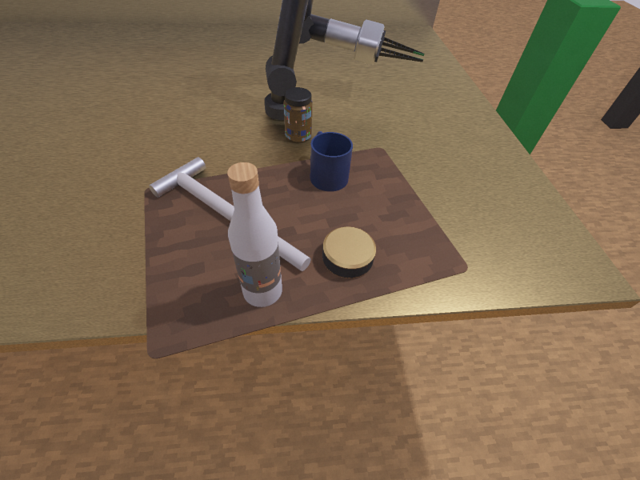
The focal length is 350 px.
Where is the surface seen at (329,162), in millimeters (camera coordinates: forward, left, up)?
(622, -17, 141)

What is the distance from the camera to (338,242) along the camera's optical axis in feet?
1.81

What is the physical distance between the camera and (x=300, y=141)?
2.534 feet

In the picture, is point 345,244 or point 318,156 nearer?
point 345,244

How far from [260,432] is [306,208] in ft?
3.05

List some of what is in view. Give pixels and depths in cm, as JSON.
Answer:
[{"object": "can", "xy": [348, 252], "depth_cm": 54.0}, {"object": "hammer", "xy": [217, 204], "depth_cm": 61.1}, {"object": "bottle", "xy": [254, 238], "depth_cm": 39.9}, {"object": "mug", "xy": [330, 167], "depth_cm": 63.2}]

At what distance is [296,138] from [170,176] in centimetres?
27.8

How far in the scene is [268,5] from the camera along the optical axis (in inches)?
46.11

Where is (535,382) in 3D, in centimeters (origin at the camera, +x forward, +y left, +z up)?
(134.6, -84.0, -55.3)

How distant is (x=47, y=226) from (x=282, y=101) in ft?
1.75

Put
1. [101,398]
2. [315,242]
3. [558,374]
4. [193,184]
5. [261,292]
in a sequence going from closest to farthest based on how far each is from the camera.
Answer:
[261,292] → [315,242] → [193,184] → [101,398] → [558,374]

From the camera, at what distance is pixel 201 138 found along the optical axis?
0.78 meters

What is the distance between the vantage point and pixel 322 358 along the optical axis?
137.3cm

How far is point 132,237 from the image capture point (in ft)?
1.93

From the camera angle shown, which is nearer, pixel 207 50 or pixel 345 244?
pixel 345 244

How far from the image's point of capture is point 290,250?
549mm

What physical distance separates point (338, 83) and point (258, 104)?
0.24 m

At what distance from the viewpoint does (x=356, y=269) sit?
0.53 meters
